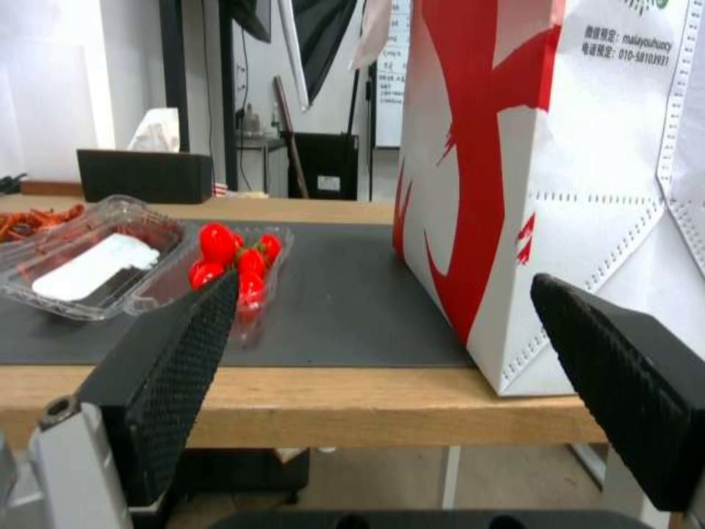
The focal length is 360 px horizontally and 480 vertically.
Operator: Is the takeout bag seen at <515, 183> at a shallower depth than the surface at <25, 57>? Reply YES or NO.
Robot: YES
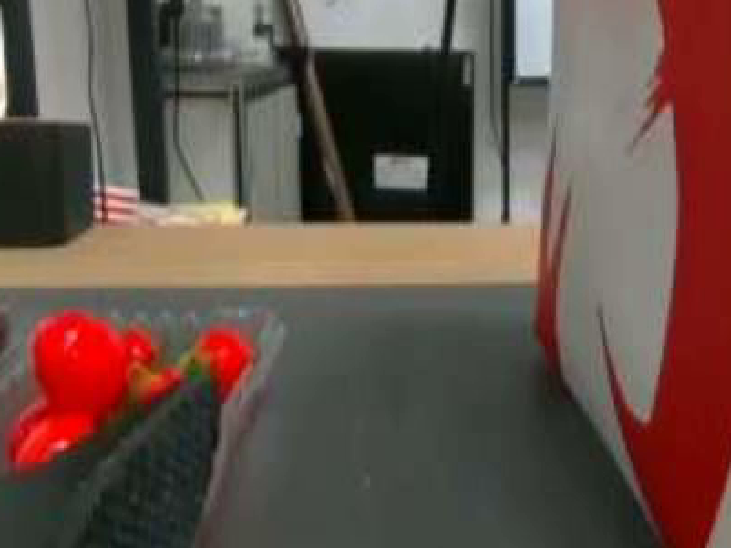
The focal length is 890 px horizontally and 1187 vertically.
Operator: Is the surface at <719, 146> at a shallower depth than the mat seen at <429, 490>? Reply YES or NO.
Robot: YES
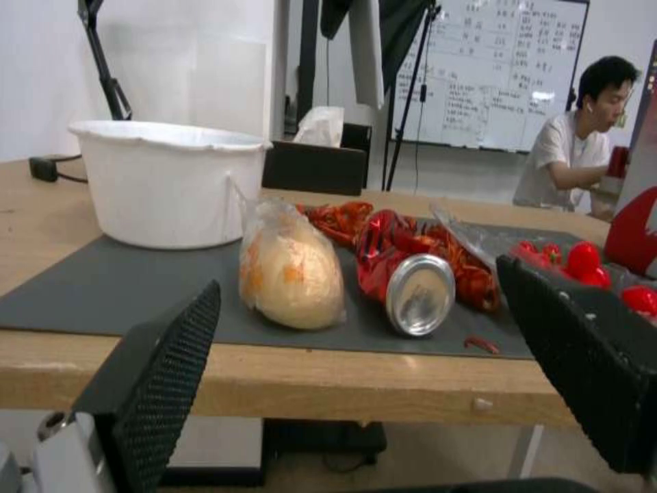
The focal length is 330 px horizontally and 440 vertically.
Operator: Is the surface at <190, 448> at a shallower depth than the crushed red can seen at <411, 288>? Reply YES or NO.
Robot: NO
